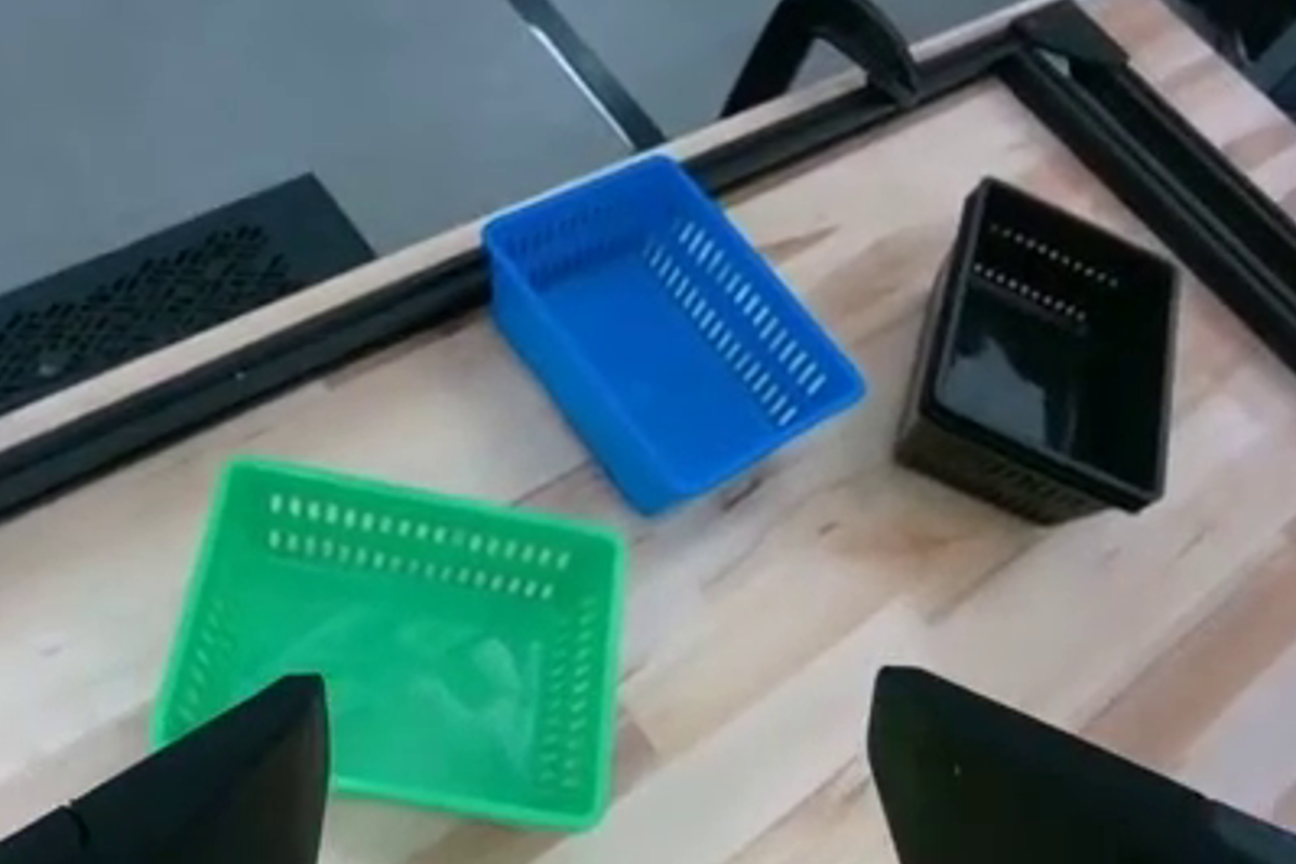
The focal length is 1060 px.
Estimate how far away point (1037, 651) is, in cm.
49.9
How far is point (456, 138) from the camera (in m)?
1.737
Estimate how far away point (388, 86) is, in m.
1.757
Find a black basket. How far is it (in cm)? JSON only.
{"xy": [1089, 384], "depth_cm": 56.0}
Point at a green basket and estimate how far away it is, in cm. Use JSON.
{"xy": [433, 596], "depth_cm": 44.5}
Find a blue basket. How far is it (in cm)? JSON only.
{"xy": [693, 368], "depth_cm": 52.5}
